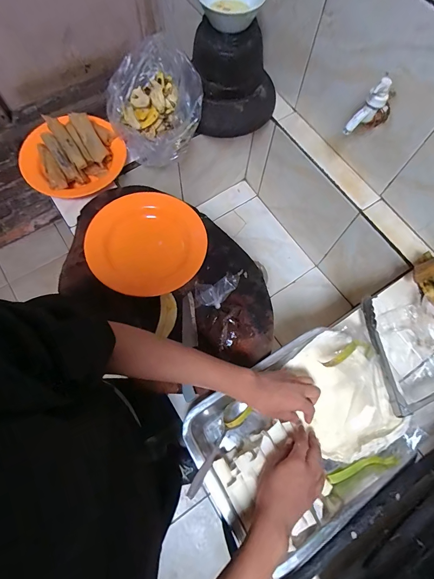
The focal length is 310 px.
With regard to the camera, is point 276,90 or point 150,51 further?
point 276,90

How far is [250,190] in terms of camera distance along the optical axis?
101.2 cm

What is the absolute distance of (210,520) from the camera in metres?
1.120

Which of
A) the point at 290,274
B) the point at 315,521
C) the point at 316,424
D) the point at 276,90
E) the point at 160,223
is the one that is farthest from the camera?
the point at 290,274

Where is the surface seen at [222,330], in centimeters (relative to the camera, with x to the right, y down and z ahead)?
(0.9, 6.6, 50.5)

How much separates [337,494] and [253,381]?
0.726ft

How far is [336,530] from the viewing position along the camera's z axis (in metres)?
0.435

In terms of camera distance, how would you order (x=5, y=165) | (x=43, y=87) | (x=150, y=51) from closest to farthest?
1. (x=150, y=51)
2. (x=43, y=87)
3. (x=5, y=165)

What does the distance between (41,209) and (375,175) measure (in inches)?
52.90

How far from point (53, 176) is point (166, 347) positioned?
1.512 ft

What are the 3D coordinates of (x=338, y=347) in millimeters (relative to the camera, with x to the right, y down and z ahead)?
(201, 95, 518)

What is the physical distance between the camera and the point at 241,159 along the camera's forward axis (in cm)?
91.9

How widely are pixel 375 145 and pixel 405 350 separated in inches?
15.67

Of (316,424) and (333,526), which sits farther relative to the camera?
(316,424)

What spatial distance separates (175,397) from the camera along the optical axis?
20.10 inches

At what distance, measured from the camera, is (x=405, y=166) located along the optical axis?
595 mm

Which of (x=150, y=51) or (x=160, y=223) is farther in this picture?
(x=150, y=51)

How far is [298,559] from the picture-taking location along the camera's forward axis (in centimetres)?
42.3

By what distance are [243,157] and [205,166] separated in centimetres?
12.6

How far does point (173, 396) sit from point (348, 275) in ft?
1.854

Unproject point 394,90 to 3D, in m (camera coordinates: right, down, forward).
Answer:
(0.302, -0.339, 0.534)

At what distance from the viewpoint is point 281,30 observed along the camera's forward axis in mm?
692

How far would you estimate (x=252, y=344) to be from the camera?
1.757ft
